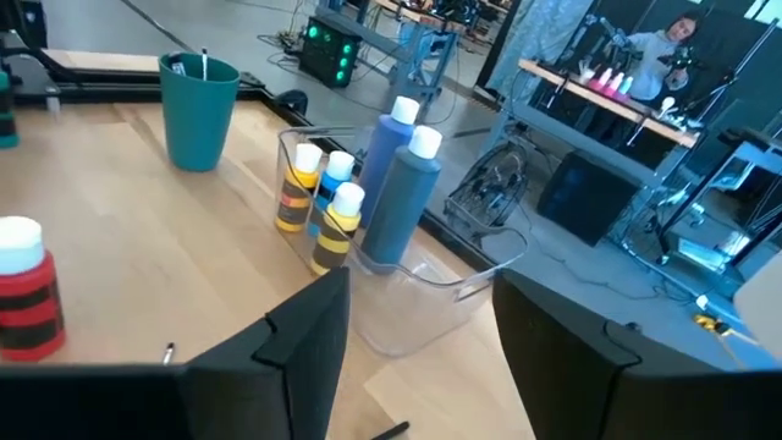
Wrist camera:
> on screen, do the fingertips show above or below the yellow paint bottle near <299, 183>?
below
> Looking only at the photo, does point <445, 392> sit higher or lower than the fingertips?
lower
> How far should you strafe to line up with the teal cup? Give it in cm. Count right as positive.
-22.0
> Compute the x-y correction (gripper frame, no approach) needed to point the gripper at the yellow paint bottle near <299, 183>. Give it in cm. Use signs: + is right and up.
-9.8, -5.1
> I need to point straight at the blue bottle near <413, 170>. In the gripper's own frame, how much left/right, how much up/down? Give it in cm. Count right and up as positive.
1.2, -3.7
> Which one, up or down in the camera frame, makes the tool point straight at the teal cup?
up
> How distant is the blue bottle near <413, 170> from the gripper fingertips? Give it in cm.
27.8
